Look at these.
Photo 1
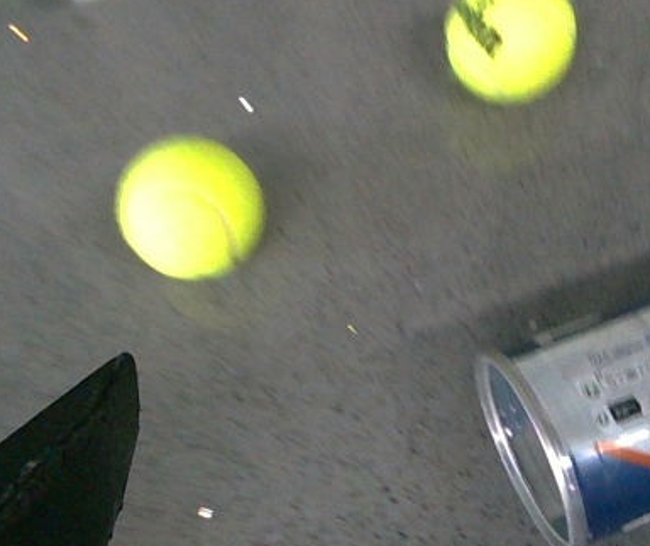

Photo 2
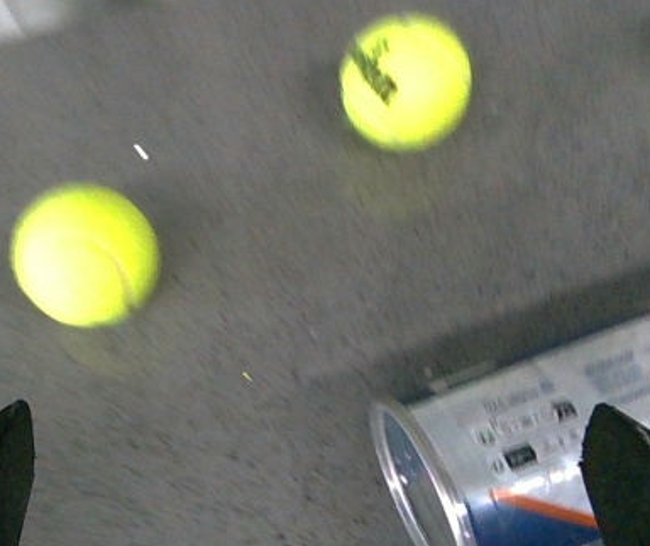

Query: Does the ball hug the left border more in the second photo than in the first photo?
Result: yes
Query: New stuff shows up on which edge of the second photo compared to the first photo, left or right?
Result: right
